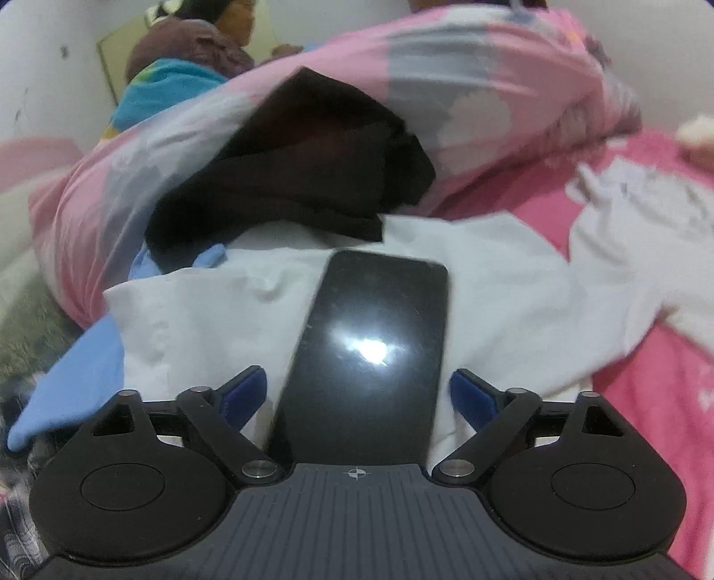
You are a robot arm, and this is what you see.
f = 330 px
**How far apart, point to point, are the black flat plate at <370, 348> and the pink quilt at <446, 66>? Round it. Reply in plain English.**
Around 35 centimeters, point to point.

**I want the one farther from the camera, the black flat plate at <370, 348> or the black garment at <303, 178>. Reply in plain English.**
The black garment is farther.

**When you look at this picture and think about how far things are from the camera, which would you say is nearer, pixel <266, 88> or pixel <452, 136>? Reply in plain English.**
That would be pixel <266, 88>.

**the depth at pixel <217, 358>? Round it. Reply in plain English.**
Its depth is about 16 centimeters.

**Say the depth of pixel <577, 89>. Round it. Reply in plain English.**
It's roughly 41 centimeters from the lens.

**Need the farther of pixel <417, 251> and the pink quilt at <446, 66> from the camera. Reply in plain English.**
The pink quilt at <446, 66> is farther.

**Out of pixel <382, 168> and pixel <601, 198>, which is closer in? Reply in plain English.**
Pixel <382, 168>.

